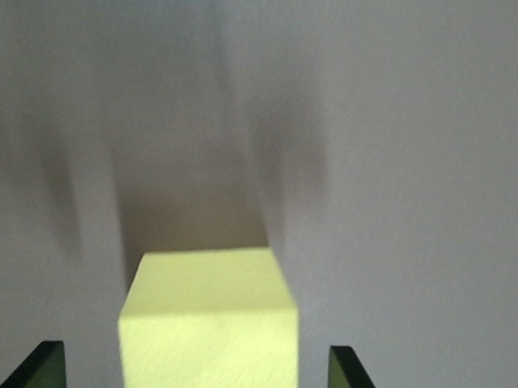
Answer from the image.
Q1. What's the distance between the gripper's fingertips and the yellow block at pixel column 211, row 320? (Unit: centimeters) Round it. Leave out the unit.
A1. 3

